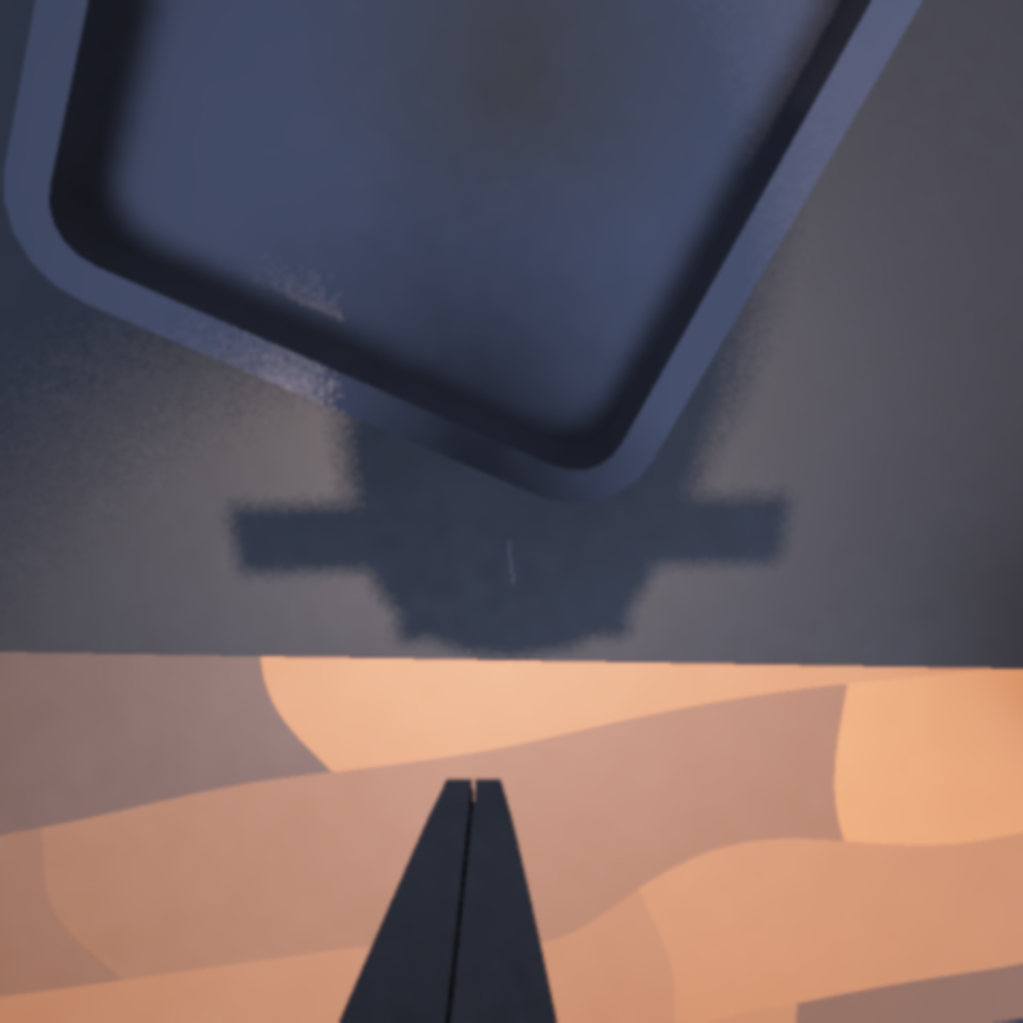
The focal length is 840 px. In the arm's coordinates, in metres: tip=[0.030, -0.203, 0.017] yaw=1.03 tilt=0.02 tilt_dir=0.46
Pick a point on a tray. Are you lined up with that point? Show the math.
Tray: at (440, 197)
Spot straight below the gripper: (484, 665)
Error right in the image ≈ -0.003 m
Error up in the image ≈ 0.081 m
Image right, in the arm's axes = (cos(yaw), sin(yaw)) = (cos(1.03), sin(1.03)) = (0.515, 0.857)
Image up, in the arm's axes = (-sin(yaw), cos(yaw)) = (-0.857, 0.515)
Move = error right * image right + error up * image up = -0.003 * (0.515, 0.857) + 0.081 * (-0.857, 0.515) = (-0.071, 0.039) m
Target = tip + move = (0.030, -0.203) + (-0.071, 0.039) = (-0.041, -0.164) m
Length of the move = sqrt((-0.071)^2 + 0.039^2) = 0.081 m
Lined up (within 0.02 m)? 0.081 >= 0.02, so no
